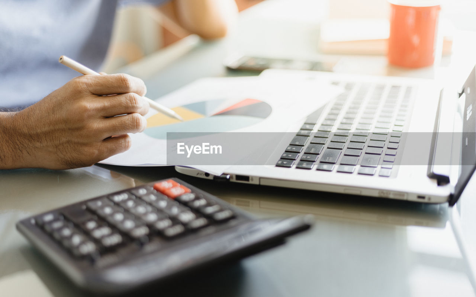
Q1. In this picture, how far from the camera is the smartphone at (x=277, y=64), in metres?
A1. Somewhere near 0.827 metres.

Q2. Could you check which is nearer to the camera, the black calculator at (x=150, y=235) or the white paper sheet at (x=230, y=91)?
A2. The black calculator is closer to the camera.

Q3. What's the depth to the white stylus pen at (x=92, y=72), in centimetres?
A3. It's 60.0 centimetres away.

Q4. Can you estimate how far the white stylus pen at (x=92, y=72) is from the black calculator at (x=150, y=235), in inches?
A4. I get 8.3 inches.

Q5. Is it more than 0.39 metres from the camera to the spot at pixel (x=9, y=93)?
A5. Yes.

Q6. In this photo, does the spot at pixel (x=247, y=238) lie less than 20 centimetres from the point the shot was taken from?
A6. No.

